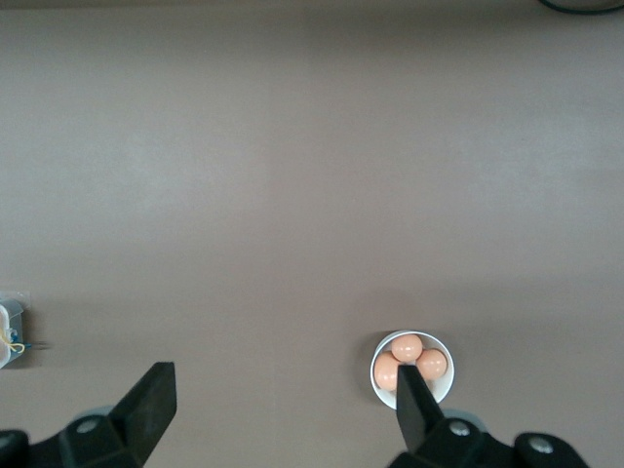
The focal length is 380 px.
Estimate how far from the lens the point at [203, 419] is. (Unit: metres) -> 0.586 metres.
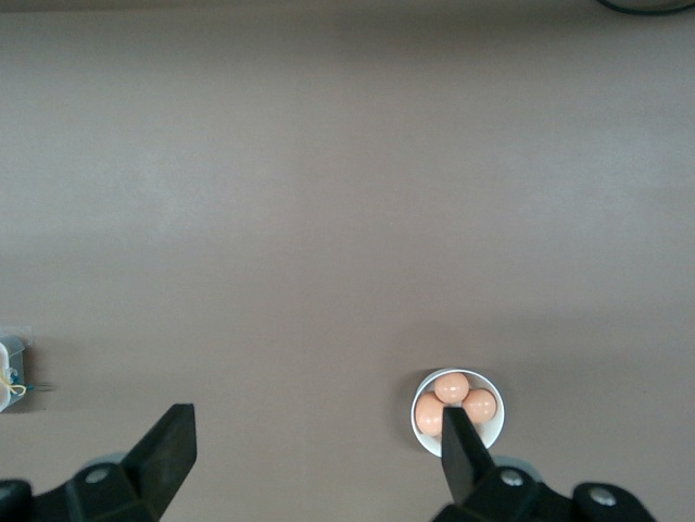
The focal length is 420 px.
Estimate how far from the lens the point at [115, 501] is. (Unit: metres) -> 0.096 metres.
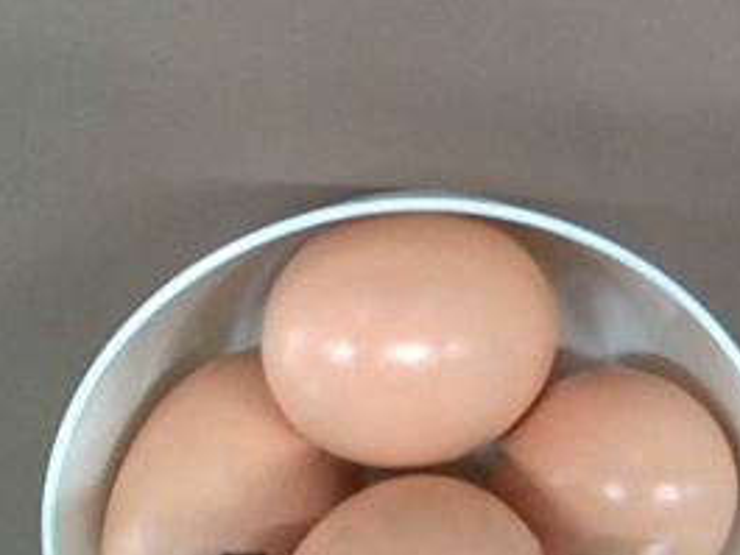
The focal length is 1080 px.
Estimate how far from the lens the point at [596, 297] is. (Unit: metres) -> 0.184 metres.
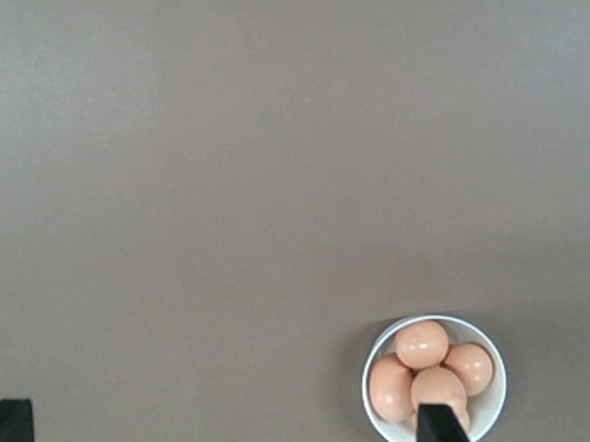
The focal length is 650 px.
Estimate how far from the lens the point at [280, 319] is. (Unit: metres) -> 0.580 metres.
